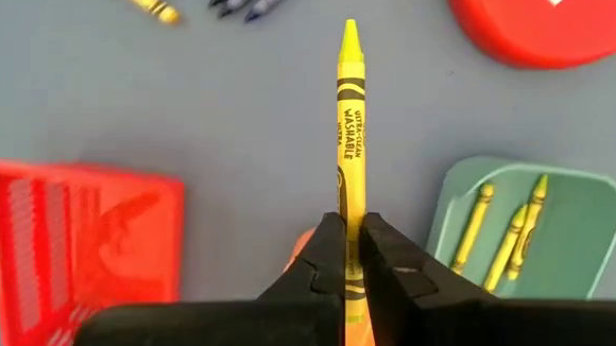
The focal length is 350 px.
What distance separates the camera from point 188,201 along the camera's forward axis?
0.896 ft

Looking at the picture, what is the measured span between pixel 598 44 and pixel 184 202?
0.304 m

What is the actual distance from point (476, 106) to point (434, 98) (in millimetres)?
32

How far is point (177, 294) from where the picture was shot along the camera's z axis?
295 mm

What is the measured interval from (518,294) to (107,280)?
34.5 centimetres

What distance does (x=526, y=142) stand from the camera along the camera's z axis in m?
0.255

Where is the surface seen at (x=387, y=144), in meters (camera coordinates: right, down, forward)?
(0.059, -0.021, 0.258)

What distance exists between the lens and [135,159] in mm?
265

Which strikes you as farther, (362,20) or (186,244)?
(186,244)

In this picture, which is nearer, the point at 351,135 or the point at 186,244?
the point at 351,135

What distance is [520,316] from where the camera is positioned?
0.034 metres

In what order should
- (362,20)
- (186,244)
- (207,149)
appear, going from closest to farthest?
(362,20) < (207,149) < (186,244)

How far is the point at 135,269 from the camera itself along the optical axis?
0.950 feet

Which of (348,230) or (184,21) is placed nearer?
(348,230)

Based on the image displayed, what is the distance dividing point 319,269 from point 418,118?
20.8 centimetres

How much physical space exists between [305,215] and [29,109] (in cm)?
21.6

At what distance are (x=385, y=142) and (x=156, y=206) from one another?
0.183 metres

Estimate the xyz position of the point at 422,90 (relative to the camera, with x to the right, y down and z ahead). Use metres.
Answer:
(0.082, -0.059, 0.247)

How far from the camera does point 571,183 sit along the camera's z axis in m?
0.236

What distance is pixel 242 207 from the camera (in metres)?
0.274

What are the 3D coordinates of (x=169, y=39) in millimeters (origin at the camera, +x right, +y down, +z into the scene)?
(-95, -91, 241)

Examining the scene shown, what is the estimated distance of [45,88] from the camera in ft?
0.825

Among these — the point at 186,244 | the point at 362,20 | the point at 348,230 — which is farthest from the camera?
the point at 186,244
